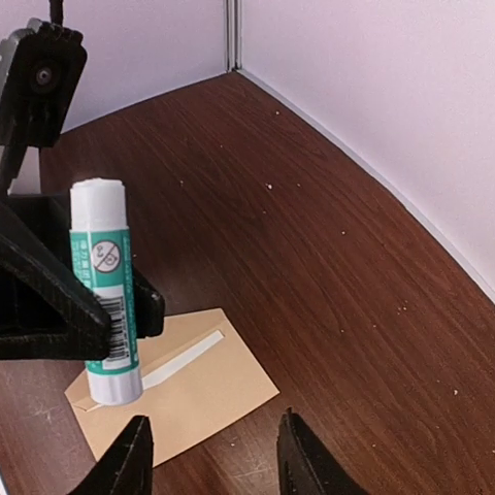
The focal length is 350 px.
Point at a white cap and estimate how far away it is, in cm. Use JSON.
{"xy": [97, 198], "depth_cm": 10.1}
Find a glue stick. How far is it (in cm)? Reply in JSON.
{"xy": [99, 229], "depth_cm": 10.3}
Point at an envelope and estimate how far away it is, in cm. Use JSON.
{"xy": [205, 381], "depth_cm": 38.1}
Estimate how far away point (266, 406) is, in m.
0.362
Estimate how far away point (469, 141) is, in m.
0.388
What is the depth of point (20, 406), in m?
0.360
